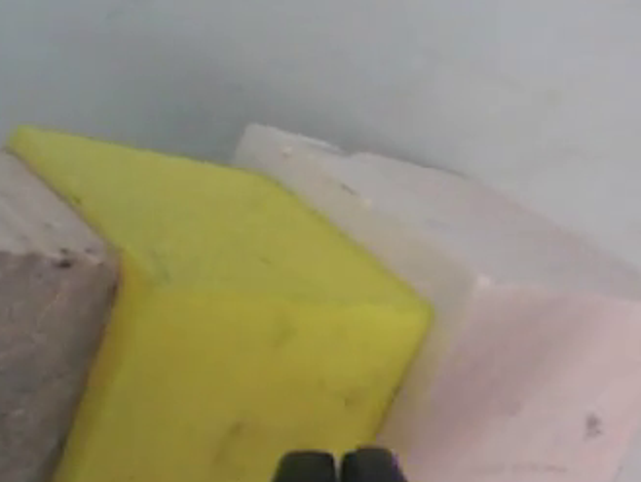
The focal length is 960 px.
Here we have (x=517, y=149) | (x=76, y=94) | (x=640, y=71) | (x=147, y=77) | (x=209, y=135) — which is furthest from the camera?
(x=76, y=94)

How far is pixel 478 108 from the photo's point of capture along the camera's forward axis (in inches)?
10.79

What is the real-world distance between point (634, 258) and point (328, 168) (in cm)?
8.0

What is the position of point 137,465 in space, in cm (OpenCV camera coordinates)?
(-2.8, 3.4, 14.7)

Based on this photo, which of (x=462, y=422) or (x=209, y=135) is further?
(x=209, y=135)

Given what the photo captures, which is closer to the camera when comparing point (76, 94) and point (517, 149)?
point (517, 149)

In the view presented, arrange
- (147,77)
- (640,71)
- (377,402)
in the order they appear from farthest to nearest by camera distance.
(147,77) → (640,71) → (377,402)

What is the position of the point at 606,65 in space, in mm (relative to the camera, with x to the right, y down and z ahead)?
(73, -44, 244)

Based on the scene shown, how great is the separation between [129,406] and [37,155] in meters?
0.052

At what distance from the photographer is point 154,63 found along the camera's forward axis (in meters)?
0.416

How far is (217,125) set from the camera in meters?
0.374

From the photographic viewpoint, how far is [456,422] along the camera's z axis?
180mm

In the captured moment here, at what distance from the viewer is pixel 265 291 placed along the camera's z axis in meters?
0.149

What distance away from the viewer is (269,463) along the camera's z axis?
6.46 inches

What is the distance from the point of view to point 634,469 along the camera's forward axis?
0.735 ft

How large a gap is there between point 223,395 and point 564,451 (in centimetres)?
9.1

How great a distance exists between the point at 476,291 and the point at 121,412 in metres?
0.065

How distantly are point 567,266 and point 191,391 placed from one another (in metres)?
0.096

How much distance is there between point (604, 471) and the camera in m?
0.223

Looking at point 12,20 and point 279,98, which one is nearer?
point 279,98

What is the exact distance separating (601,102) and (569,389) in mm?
82

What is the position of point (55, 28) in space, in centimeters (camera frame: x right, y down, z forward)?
(-13.6, -10.9, 49.6)

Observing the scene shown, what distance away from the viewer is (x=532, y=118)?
0.852 ft
